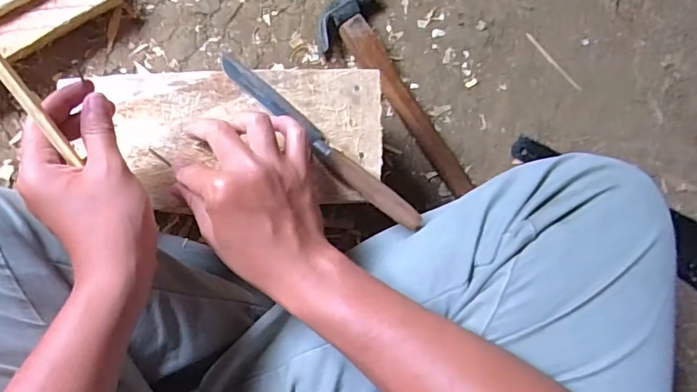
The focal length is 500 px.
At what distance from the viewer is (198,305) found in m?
0.403

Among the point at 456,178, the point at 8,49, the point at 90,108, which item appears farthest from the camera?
the point at 456,178

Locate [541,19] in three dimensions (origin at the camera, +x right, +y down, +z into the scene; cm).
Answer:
(23.4, -21.7, 63.4)

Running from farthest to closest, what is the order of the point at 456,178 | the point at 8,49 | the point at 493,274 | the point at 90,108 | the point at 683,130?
the point at 683,130 > the point at 456,178 > the point at 8,49 > the point at 493,274 > the point at 90,108

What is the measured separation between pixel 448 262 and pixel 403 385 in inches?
4.13

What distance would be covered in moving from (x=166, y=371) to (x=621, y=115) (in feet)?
1.959

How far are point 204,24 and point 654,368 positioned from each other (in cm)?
50.2

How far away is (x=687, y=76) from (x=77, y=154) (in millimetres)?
719

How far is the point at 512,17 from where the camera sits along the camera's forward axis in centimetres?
62.8

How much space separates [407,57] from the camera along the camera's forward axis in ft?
1.939

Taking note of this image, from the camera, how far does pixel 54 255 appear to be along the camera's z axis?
0.326m

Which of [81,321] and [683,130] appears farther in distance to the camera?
[683,130]

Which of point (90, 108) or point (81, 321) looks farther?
point (90, 108)

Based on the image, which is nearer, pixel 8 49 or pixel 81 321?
pixel 81 321

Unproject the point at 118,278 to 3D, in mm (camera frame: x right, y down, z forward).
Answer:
(-140, 50, 292)

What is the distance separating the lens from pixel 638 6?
677mm

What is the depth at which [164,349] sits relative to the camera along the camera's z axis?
38.8cm

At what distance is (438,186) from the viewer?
0.591 metres

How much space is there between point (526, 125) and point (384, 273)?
31.1 cm

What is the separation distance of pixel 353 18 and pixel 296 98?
17.5 centimetres

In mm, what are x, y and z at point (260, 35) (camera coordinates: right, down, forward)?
(-99, -180, 546)

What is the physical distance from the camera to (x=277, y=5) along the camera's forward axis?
555mm

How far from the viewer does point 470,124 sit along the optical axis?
60.5cm
